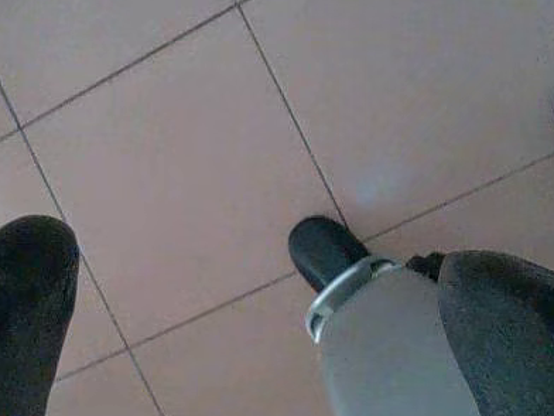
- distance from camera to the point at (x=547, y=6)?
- 60.3 cm
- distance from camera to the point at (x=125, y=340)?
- 68.5 cm
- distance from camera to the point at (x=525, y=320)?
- 8.0 cm
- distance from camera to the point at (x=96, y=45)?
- 64.9 cm
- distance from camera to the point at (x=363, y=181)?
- 63.3 cm
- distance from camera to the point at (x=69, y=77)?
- 65.6 cm
